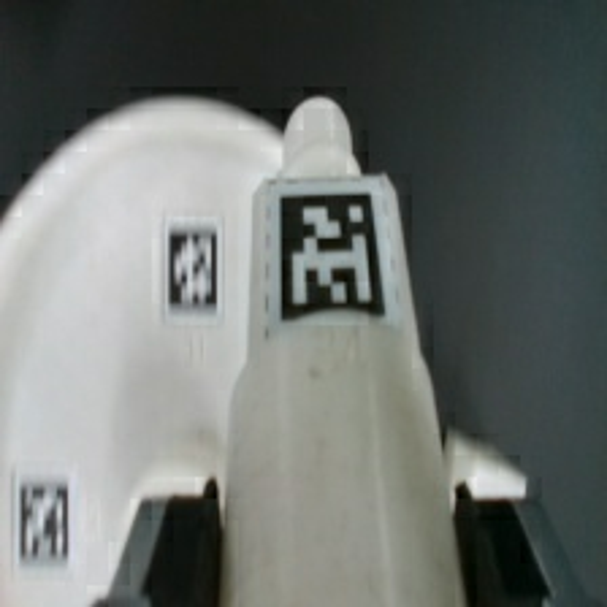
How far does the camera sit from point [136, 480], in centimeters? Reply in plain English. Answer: Point [136, 480] has a depth from the camera of 18.2 cm.
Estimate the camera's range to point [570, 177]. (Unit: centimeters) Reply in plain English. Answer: The depth of point [570, 177] is 19.0 cm.
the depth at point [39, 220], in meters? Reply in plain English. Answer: From the viewpoint of this photo, point [39, 220] is 0.179 m away.
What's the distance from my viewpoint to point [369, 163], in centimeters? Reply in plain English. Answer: The depth of point [369, 163] is 18.7 cm.
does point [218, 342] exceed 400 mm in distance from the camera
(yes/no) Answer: no
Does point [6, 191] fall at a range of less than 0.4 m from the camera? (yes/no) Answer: yes
